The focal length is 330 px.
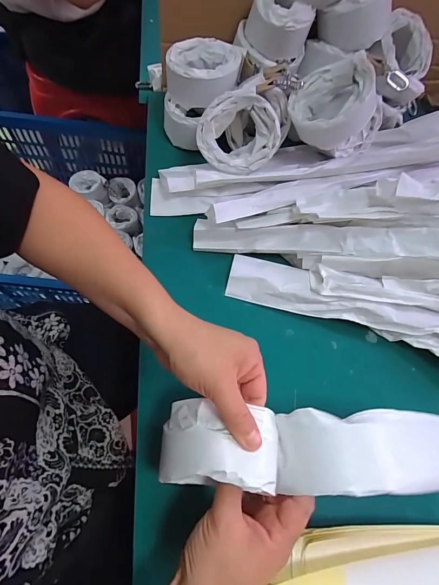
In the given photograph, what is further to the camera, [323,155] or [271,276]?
[323,155]

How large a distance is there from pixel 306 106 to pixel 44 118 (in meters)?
0.795

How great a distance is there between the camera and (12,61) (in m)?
1.068

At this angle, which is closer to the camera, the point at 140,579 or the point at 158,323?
the point at 158,323

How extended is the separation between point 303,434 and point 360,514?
0.148 m

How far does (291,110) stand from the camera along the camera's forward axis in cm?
39.8

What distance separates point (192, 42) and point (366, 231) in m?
0.333

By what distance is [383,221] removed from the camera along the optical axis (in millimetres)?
394

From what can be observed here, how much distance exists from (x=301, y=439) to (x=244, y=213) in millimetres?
235

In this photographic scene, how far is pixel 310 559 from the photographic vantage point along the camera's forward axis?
1.080 ft

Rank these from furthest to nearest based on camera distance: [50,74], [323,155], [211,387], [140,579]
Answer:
[50,74], [323,155], [140,579], [211,387]

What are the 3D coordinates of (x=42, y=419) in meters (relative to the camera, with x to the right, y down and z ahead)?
(-0.157, 0.110, 0.298)

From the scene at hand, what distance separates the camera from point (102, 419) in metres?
0.425

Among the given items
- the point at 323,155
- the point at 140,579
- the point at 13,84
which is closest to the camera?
the point at 140,579

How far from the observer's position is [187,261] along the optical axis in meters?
0.414

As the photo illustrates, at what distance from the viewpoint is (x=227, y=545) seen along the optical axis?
0.834ft

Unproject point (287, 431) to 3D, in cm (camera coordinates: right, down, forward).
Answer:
(5.4, 11.0, 28.4)

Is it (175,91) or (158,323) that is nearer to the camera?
(158,323)

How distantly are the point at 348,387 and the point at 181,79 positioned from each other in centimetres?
42.5

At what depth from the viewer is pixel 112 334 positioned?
2.582ft

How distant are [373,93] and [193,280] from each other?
29.7 centimetres

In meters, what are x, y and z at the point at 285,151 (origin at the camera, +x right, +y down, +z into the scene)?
(0.098, -0.212, 0.481)

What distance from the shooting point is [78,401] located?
1.333 feet
